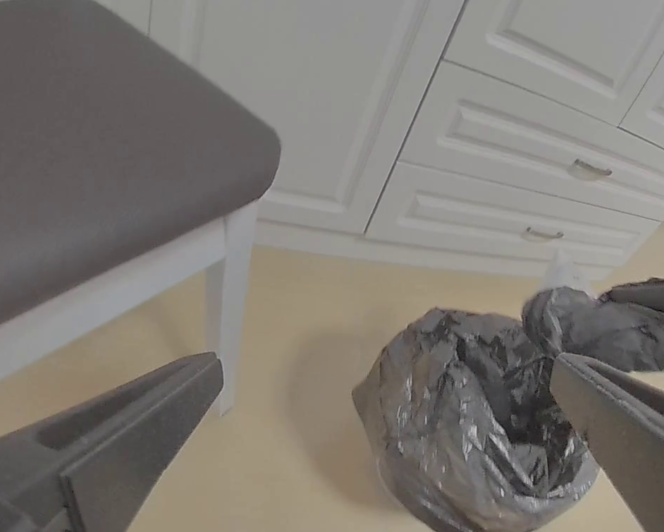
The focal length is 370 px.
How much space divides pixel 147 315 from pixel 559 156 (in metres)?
0.766

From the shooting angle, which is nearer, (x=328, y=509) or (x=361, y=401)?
(x=361, y=401)

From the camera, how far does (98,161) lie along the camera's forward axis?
157mm

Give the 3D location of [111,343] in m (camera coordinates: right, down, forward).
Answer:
(-0.333, 0.128, 0.525)

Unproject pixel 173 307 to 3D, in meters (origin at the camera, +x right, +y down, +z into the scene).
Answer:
(-0.260, 0.074, 0.597)

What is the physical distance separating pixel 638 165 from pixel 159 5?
92.2 centimetres

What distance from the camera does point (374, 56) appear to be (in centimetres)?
43.5

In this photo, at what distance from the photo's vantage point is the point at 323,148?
55.0 centimetres

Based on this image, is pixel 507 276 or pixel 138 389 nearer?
pixel 138 389

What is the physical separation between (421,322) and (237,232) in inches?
9.34

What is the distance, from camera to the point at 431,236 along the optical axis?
28.22 inches

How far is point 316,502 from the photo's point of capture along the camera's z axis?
1.530ft

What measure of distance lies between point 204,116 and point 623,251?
1070mm

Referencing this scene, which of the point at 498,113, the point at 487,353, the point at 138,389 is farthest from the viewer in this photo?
the point at 498,113

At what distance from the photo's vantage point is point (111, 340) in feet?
1.739

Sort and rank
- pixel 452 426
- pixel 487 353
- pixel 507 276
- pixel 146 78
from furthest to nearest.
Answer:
pixel 507 276 > pixel 487 353 > pixel 452 426 > pixel 146 78

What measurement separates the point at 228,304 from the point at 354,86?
346 millimetres

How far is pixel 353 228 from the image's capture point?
0.687m

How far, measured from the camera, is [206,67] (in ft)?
1.456

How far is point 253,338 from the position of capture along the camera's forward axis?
0.605m

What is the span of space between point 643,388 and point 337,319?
0.618 meters

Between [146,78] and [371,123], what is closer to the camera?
[146,78]

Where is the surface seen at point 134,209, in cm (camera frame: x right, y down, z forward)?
(-8.5, -2.1, 14.9)
